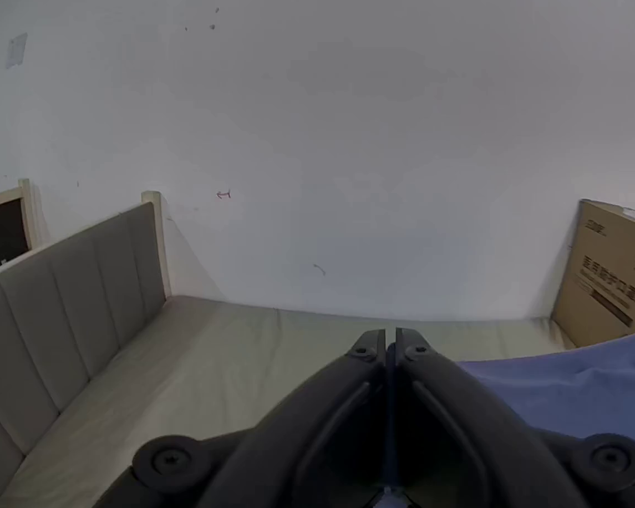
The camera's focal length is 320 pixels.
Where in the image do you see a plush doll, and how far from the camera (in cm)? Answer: This photo doesn't show any plush doll.
I'd like the distance from the camera to the beige bed at <213, 353>. Answer: Depth: 88.4 cm.
